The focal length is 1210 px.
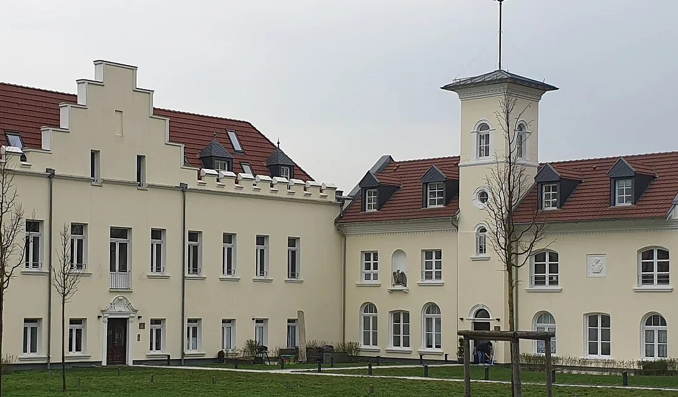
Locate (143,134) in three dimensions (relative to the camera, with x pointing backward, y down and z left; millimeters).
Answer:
(-49408, -2625, 8055)

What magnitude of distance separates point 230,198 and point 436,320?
415 inches

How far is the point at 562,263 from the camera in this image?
49470mm

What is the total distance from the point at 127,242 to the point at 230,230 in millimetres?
5430

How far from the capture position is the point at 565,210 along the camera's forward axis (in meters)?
49.7

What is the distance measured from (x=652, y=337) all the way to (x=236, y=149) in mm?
21125

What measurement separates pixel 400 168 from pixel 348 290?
6.50 meters

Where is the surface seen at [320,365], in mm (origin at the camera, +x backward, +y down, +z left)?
(-44934, 6241, 689)

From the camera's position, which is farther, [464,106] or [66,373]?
[464,106]

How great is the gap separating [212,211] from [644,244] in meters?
17.9

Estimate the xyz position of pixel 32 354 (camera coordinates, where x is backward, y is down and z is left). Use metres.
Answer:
(-44.80, 5.90, 11.57)

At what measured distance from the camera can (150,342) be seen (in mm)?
49209

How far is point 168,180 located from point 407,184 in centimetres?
1227

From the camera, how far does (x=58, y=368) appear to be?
45394 millimetres

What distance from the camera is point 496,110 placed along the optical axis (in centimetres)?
5001

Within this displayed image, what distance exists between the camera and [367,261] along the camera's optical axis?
187ft

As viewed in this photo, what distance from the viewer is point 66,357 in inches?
1798

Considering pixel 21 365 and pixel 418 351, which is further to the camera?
pixel 418 351

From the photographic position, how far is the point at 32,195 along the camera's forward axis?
4500cm

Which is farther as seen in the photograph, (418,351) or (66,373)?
(418,351)

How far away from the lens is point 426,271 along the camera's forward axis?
53.9 m
